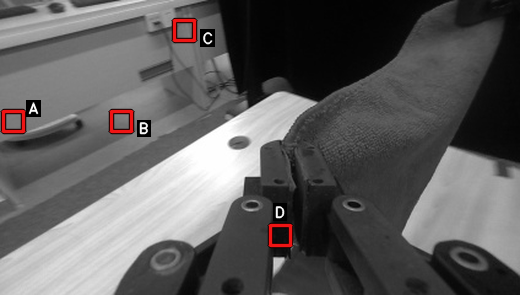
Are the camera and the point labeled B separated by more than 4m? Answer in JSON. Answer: {"value": false}
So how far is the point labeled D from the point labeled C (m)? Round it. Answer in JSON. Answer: {"value_m": 1.7}
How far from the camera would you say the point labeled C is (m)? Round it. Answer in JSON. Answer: {"value_m": 1.6}
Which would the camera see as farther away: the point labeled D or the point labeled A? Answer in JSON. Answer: {"value": "point labeled A"}
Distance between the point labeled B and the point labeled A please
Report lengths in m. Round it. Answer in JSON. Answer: {"value_m": 0.7}
